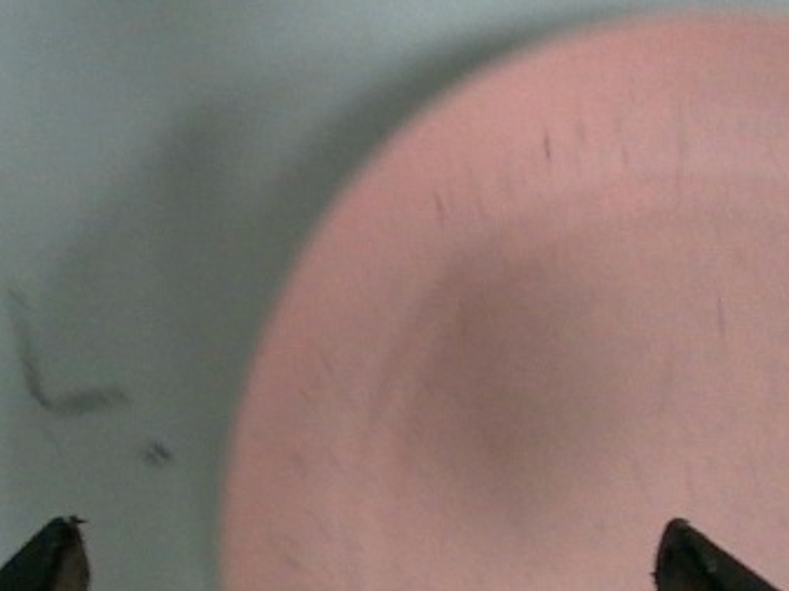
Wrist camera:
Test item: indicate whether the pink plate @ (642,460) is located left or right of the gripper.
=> right
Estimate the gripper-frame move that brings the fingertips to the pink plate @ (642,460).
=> right: 7.9 cm, down: 6.5 cm and forward: 9.5 cm
